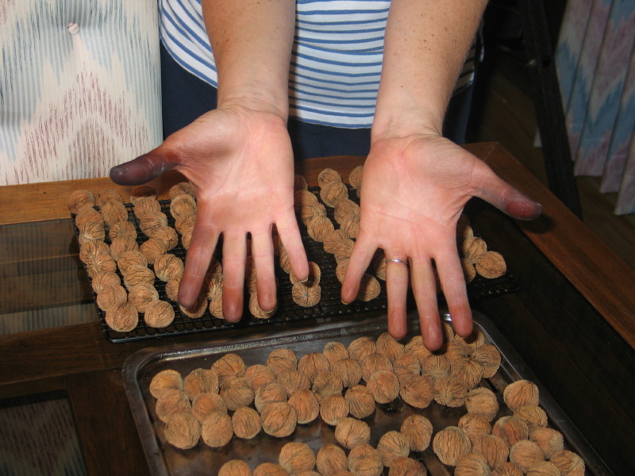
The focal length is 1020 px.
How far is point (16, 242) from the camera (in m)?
0.87
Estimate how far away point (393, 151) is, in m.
0.79
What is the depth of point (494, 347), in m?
0.81
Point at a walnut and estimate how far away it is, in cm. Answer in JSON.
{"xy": [451, 445], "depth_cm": 73.6}
